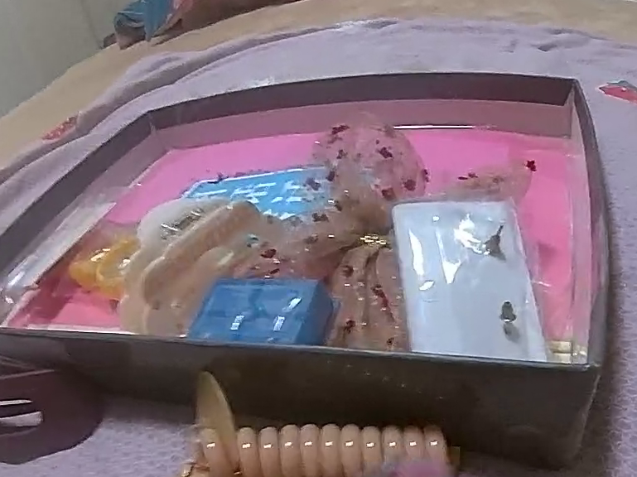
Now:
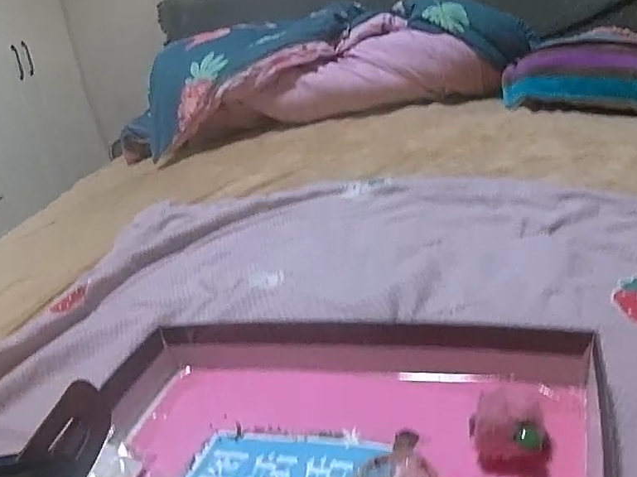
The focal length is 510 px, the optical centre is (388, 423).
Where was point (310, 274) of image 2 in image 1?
[299, 76]
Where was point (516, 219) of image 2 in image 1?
[505, 40]
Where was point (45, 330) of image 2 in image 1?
[36, 152]
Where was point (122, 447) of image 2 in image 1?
[102, 209]
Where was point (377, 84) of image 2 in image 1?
out of view
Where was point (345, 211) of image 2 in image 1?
[337, 39]
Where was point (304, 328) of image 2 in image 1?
[290, 90]
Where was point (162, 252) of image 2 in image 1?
[155, 84]
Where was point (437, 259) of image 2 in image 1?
[425, 61]
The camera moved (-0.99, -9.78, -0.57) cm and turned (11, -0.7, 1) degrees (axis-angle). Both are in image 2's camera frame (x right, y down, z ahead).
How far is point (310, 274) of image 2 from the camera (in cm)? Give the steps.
Match in image 1: (299, 76)
Lens distortion: too large to triangulate
Depth by eye ≈ 42.0 cm
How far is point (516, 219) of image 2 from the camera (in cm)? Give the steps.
Match in image 1: (505, 40)
Lens distortion: too large to triangulate
Depth by eye ≈ 44.9 cm
